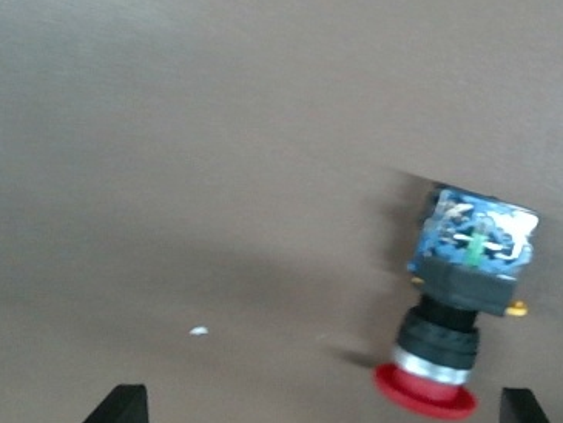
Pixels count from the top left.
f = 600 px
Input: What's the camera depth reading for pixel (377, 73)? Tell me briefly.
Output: Approximately 216 mm.
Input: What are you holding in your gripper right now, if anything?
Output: Nothing appears to be held; the gripper's two dark fingertips are apart at the bottom of the view.
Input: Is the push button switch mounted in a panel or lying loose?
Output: Lying loose
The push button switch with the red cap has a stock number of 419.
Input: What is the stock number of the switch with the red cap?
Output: 419
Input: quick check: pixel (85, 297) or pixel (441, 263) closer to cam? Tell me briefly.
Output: Pixel (441, 263).
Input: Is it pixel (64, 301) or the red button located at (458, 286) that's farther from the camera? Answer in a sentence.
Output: The farther one is pixel (64, 301).
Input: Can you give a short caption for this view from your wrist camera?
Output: A red push button switch with a clear-backed contact block lies on a plain brownish-grey surface.
